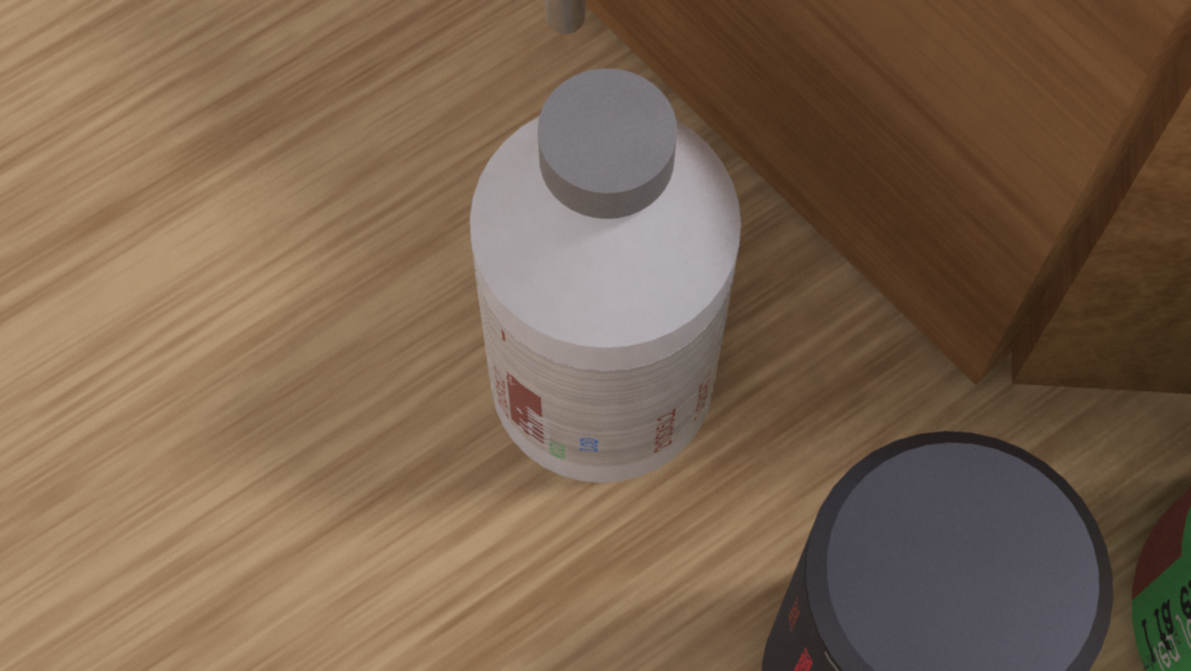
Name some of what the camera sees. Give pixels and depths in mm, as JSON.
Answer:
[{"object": "bottle", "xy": [604, 278], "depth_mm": 434}]

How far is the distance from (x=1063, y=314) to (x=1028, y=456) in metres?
0.094

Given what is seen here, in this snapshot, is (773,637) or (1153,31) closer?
(1153,31)

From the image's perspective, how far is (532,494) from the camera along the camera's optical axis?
0.544 m

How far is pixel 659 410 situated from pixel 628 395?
2.1 cm

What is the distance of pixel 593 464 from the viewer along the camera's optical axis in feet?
1.737

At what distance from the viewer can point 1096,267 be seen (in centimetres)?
47.7

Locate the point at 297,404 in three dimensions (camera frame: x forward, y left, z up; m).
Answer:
(0.553, 0.085, -0.020)

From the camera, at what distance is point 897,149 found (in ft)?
1.617

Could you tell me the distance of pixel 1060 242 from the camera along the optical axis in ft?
1.530

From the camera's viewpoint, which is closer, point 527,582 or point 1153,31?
point 1153,31

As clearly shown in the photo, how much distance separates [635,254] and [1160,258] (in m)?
0.134

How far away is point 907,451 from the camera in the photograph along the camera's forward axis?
0.421 meters

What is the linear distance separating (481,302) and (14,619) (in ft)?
0.541

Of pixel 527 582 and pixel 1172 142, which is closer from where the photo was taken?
pixel 1172 142

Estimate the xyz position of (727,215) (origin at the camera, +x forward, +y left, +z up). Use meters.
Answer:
(0.452, -0.031, 0.028)

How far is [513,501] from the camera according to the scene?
543mm

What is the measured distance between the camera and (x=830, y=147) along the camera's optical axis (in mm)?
524
